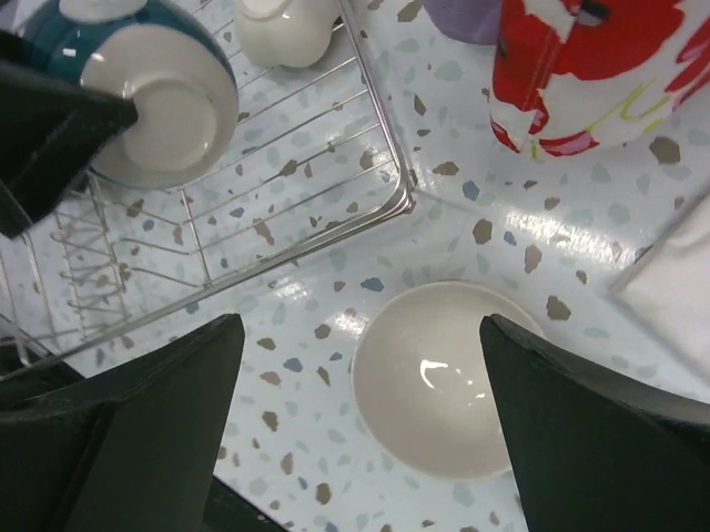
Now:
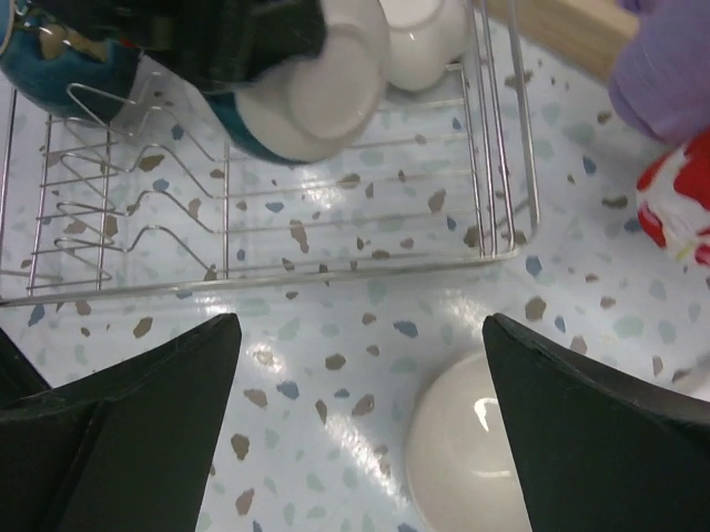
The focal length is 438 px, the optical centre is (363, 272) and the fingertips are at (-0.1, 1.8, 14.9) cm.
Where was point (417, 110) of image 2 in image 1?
[327, 78]
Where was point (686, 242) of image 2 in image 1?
[529, 141]
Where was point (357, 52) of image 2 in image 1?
[178, 95]
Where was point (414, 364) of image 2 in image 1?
[388, 313]
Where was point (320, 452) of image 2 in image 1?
[332, 410]
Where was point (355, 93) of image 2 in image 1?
[194, 126]
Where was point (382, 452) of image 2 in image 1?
[378, 397]
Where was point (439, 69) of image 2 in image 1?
[326, 34]
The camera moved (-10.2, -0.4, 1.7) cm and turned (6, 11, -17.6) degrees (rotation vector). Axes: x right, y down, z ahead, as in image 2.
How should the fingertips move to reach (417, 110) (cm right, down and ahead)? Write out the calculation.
Match in image 1: (327, 78)
Lens distortion: small
With the camera's turn undone = (327, 78) rotated by (-6, -11, 17.6) degrees = (298, 112)
Disparity in x = 298 - 417 = -119 px
Pixels from centre = 298 - 363 = -65 px
Depth = (focal length * move right - pixels from centre * move ahead) / disparity = (438 * (-10.2) - (-65) * 1.7) / (-119) = (-4467.6 - (-110.5)) / (-119) = -4357.1 / (-119) = 36.6 cm
Right of the camera: about 4.5 cm
Down from the camera: about -13.7 cm
Offset = (right, down, depth) - fingertips = (4.5, -13.7, 36.6) - (-0.1, 1.8, 14.9) = (4.6, -15.5, 21.7) cm
Between the fingers? no
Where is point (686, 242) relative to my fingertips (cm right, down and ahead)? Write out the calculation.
Match in image 1: (529, 141)
Lens distortion: small
With the camera's turn undone = (529, 141) rotated by (-6, -11, 17.6) degrees = (459, 234)
Disparity in x = 459 - 686 = -227 px
Pixels from centre = 459 - 363 = 96 px
Depth = (focal length * move right - pixels from centre * move ahead) / disparity = (438 * (-10.2) - 96 * 1.7) / (-227) = (-4467.6 - 163.2) / (-227) = -4630.8 / (-227) = 20.4 cm
Right of the camera: about 15.3 cm
Down from the camera: about -1.5 cm
Offset = (right, down, depth) - fingertips = (15.3, -1.5, 20.4) - (-0.1, 1.8, 14.9) = (15.4, -3.3, 5.5) cm
Between the fingers? no
